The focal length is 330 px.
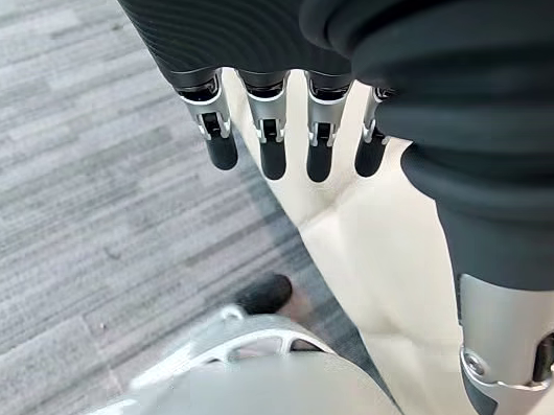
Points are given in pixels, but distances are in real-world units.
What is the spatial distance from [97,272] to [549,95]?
2.013 feet

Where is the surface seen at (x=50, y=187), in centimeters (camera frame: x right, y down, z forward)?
(-37.8, -3.1, 58.0)

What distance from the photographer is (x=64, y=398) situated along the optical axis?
1.601 feet

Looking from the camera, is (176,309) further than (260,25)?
Yes

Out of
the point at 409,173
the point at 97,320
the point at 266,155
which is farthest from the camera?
the point at 97,320

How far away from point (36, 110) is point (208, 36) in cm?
68.9

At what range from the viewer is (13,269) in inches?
21.05

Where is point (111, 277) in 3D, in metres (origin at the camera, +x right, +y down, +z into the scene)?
(-0.271, 0.116, 0.546)

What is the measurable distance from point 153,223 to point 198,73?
518 millimetres

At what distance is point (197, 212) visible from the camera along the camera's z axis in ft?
1.95

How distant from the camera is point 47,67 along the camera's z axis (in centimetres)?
64.4

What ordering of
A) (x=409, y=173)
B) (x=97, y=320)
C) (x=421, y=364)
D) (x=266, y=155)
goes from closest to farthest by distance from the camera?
(x=409, y=173) < (x=266, y=155) < (x=421, y=364) < (x=97, y=320)

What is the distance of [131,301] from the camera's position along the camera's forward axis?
53.8 centimetres

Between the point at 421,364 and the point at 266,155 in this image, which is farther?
the point at 421,364

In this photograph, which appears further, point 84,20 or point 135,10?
point 84,20

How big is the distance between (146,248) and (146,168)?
0.473 feet

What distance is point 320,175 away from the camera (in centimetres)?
18.5

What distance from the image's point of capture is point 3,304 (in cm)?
51.7

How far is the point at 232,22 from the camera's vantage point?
0.07 metres

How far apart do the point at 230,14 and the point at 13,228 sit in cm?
64.2

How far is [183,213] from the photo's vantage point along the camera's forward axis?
0.59 meters

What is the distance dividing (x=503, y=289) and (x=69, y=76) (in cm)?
76.0

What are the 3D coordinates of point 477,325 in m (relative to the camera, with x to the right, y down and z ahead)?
(0.047, 0.028, 0.072)
